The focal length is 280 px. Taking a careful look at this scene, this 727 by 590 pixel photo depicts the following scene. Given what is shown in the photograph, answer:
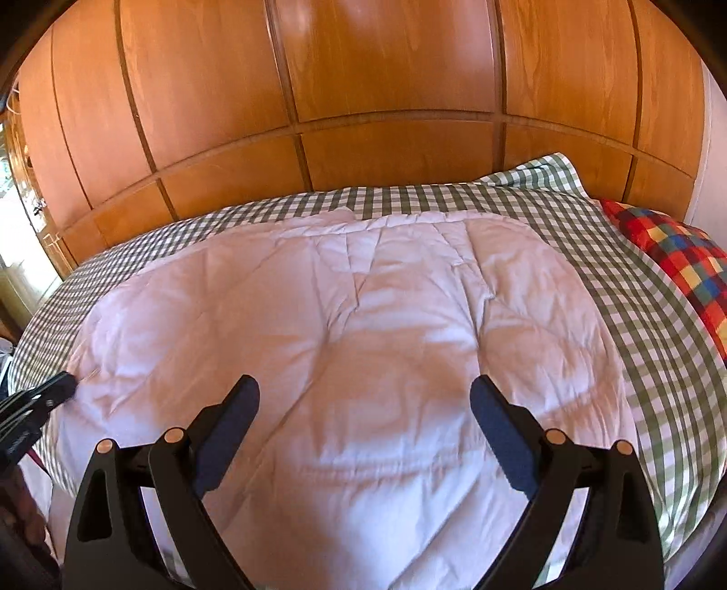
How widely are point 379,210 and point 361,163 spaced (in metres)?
0.155

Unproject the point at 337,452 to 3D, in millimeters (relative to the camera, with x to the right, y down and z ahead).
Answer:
(-9, 59, 102)

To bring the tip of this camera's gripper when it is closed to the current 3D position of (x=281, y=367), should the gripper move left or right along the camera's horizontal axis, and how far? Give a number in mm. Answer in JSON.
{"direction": "left", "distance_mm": 41}

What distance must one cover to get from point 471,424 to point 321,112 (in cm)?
53.4

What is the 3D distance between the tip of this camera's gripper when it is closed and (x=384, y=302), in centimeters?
4.9

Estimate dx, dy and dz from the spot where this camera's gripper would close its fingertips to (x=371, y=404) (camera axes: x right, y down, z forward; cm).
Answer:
(0.4, 0.6, -1.4)

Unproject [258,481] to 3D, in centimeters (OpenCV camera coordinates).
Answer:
(-4.3, 7.3, 9.4)

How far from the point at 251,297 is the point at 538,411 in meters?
0.174

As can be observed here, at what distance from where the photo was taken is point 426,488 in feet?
0.291

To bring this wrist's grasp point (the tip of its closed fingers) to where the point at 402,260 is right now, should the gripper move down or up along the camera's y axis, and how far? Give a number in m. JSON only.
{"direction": "up", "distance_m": 0.067}

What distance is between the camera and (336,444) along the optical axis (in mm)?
104

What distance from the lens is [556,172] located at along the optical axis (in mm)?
428

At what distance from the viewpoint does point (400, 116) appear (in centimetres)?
42.4

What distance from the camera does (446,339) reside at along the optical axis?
13.8 centimetres

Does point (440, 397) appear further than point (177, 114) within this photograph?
No

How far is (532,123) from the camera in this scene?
385 millimetres

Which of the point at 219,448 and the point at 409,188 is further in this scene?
the point at 409,188

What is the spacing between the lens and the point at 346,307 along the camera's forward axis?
16.0cm

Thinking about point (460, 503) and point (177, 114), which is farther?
point (177, 114)

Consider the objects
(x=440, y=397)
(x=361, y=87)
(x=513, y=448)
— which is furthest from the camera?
(x=361, y=87)

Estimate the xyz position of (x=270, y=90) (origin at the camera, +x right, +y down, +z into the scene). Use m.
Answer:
(-0.169, -0.407, 0.387)

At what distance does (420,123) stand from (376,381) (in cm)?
49.5

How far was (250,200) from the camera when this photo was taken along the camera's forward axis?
1.826 ft

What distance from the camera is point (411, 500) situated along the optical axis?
8.6 cm

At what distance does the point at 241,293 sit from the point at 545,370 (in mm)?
185

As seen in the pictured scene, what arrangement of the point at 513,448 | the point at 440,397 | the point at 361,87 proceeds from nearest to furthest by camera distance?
the point at 513,448 < the point at 440,397 < the point at 361,87

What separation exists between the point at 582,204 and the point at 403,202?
36.5cm
